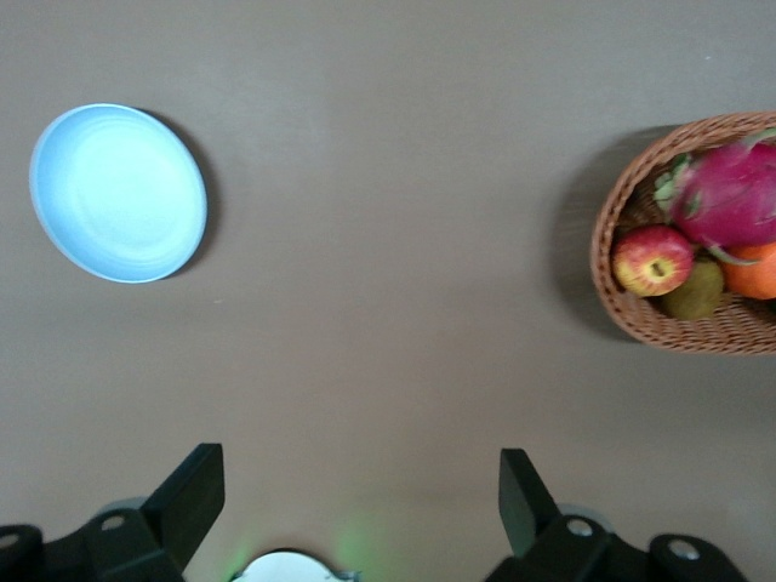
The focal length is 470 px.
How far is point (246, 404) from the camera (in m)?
0.625
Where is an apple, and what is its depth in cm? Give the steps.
Pixel: (652, 260)
Edge pixels: (652, 226), (652, 296)
Size in the image = 296 − 226 = 70 px
Physical size ≈ 7.1 cm
Depth = focal length × physical size / size in the image = 470 × 7.1 / 70 = 47.7 cm
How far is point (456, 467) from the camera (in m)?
0.636
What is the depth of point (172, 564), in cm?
8.6
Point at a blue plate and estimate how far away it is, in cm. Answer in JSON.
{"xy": [119, 192], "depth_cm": 54.3}
